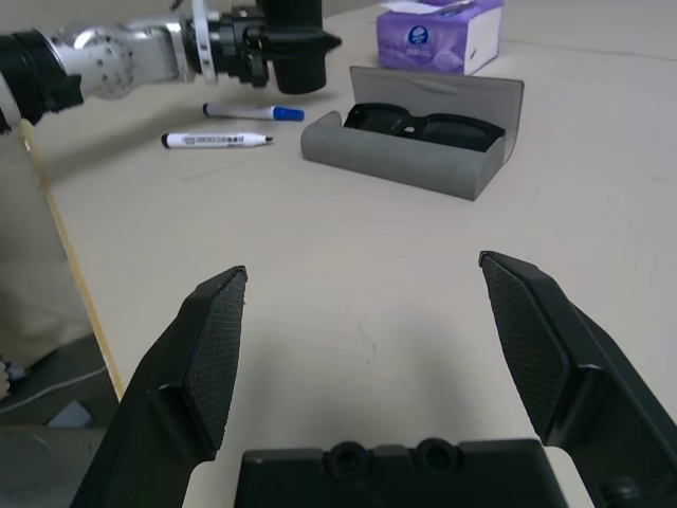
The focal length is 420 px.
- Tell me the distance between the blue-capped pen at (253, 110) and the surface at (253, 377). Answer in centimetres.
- The blue-capped pen at (253, 110) and the surface at (253, 377) are 33.4 centimeters apart.
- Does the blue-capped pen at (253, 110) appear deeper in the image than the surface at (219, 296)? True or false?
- true
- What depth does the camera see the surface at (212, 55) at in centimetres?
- The z-distance from the camera to the surface at (212, 55) is 37.1 centimeters.
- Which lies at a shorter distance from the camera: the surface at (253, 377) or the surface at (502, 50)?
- Of the surface at (253, 377) and the surface at (502, 50), the camera is closer to the surface at (253, 377).
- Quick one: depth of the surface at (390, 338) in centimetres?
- From the viewpoint of this photo, the surface at (390, 338) is 21.2 centimeters away.
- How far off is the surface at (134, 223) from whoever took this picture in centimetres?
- The camera is separated from the surface at (134, 223) by 32.0 centimeters.
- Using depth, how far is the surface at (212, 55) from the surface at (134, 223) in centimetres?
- Straight-line distance, the surface at (212, 55) to the surface at (134, 223): 16.9 centimeters.
